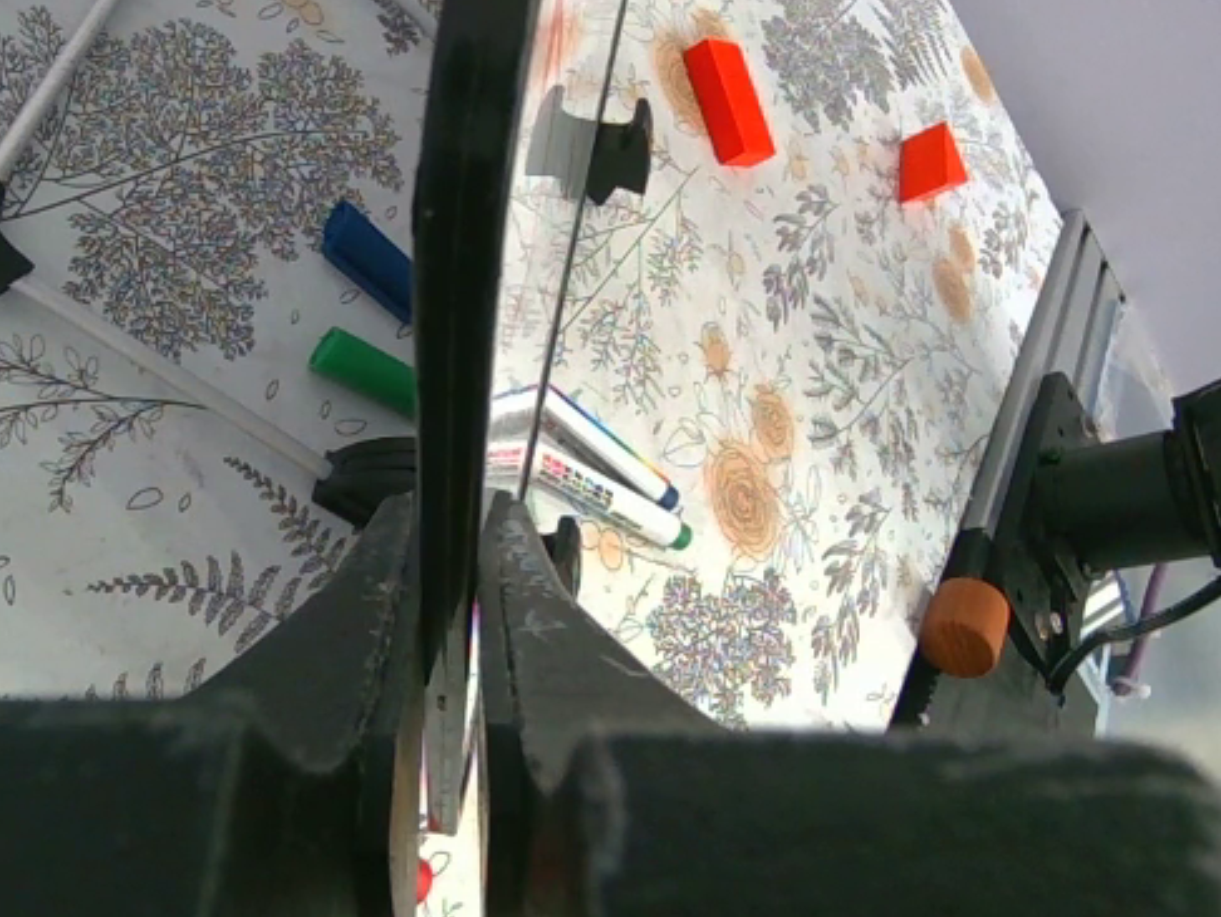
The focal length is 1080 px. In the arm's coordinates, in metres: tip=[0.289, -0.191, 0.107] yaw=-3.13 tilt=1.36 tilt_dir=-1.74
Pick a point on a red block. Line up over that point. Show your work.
Red block: at (719, 74)
Where the gripper would land: (134, 632)
Error right in the image ≈ 0.209 m
Error up in the image ≈ 0.248 m
Image right, in the arm's axes = (cos(yaw), sin(yaw)) = (cos(-3.13), sin(-3.13)) = (-1.000, -0.012)
Image up, in the arm's axes = (-sin(yaw), cos(yaw)) = (0.012, -1.000)
Move = error right · image right + error up · image up = 0.209 · (-1.000, -0.012) + 0.248 · (0.012, -1.000) = (-0.206, -0.251) m
New position = tip + move = (0.289, -0.191) + (-0.206, -0.251) = (0.083, -0.442) m
Distance to move = √((-0.206)² + (-0.251)²) = 0.325 m
Lined up before moving (within 0.02 m)? 0.325 ≥ 0.02, so no
